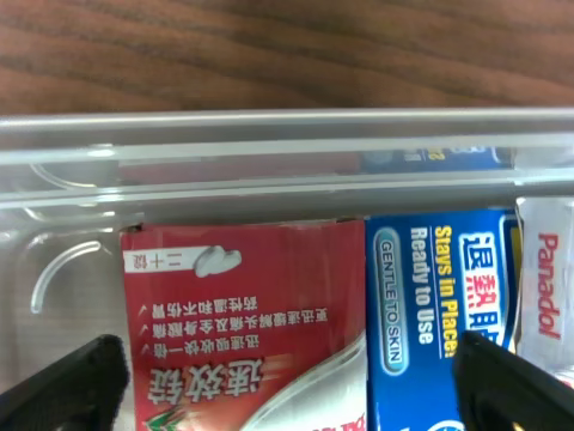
1. Along the tool's pointing axis, how far past the tip is the container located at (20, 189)?
5.0 centimetres.
2. the move, not forward, that aims the claw at the container?
Left by 8.7 centimetres; up by 2.3 centimetres.
